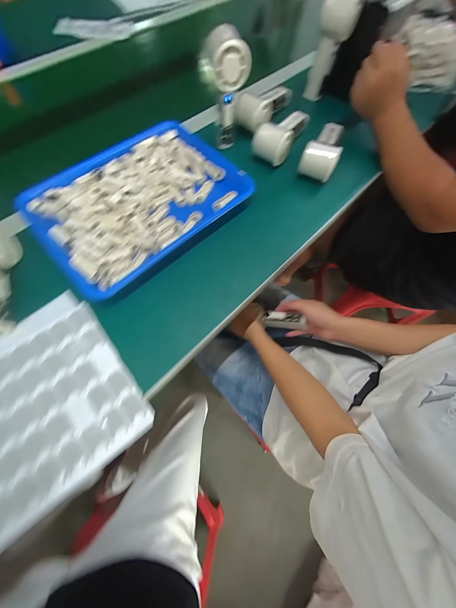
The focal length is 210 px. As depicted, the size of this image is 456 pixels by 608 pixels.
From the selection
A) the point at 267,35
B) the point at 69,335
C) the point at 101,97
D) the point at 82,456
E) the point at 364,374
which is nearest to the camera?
the point at 82,456

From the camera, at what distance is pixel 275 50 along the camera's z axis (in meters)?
0.962

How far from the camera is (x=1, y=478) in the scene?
0.776ft

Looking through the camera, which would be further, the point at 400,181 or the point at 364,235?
the point at 364,235

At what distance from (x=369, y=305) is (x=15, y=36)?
4.464 ft

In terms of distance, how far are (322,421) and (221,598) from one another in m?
1.087

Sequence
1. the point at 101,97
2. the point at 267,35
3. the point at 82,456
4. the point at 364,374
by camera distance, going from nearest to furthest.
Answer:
the point at 82,456
the point at 364,374
the point at 101,97
the point at 267,35

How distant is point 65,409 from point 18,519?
0.105 metres

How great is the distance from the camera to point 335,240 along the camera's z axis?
621 millimetres

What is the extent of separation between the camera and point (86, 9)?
2.104 ft

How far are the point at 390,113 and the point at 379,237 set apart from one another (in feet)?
0.862

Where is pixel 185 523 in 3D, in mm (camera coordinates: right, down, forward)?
(-86, 440, 424)

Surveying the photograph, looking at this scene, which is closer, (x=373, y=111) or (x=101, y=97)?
(x=373, y=111)

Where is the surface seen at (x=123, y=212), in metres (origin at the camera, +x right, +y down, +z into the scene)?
(-0.174, -0.153, 0.354)

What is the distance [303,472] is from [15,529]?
39.6 centimetres

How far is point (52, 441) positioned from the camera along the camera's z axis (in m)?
0.253

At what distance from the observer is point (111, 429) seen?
10.22 inches

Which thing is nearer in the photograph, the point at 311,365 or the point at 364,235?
the point at 311,365

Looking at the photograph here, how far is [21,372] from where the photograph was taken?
0.278 meters

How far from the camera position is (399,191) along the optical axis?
0.425 metres

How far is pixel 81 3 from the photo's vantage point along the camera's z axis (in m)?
0.639

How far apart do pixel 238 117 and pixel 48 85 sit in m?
0.523

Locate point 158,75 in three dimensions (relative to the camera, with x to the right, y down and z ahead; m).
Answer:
(-0.173, -0.572, 0.529)
